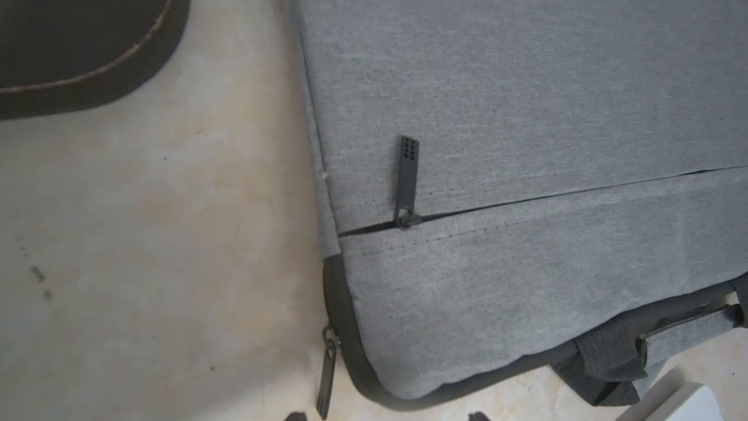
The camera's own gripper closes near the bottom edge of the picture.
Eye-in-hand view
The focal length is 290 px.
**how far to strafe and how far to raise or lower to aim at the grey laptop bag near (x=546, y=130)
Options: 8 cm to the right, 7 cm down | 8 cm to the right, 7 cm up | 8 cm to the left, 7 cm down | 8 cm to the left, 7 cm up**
8 cm to the right, 7 cm up

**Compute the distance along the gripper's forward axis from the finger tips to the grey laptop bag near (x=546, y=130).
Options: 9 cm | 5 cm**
9 cm

